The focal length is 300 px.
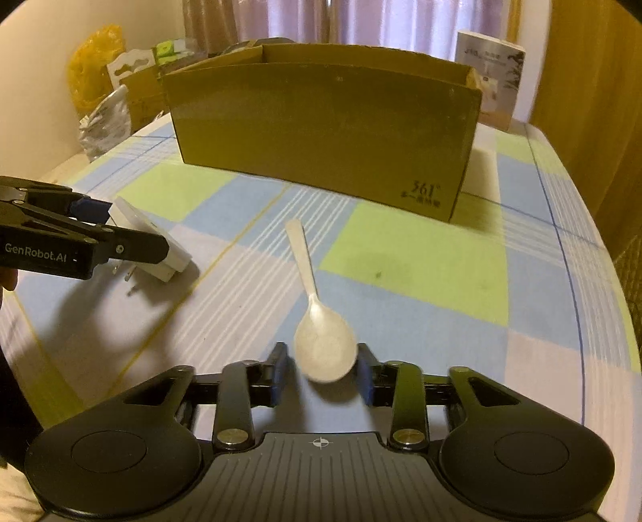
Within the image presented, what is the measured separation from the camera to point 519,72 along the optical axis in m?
0.354

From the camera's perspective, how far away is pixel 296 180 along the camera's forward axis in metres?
0.298

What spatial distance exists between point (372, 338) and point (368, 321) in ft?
0.040

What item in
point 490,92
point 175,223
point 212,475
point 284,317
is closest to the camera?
point 212,475

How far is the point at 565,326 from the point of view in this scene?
179 mm

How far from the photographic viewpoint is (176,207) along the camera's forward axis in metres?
0.279

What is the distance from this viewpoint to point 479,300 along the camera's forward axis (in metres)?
0.199

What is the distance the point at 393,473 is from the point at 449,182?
0.237 metres

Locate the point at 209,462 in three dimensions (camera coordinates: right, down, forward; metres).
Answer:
(-0.023, 0.038, 0.050)

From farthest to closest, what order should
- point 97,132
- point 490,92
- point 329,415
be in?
point 97,132, point 490,92, point 329,415

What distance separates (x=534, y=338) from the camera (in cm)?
17.4

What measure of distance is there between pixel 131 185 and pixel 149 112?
1.035 meters

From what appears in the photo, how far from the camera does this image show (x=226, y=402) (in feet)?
0.234

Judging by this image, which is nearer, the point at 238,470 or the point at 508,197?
the point at 238,470

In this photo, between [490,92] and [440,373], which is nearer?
[440,373]

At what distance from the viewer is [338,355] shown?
0.435ft

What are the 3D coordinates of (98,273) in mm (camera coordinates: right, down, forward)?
(-201, -5, 217)

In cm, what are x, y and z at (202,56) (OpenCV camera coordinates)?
(-57.5, -107.4, 106.7)

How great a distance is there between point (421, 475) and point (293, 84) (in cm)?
27.0

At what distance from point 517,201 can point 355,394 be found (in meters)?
0.298

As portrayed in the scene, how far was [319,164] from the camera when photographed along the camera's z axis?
27.1 centimetres

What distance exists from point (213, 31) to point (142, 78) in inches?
32.95

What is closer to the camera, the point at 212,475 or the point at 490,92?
the point at 212,475
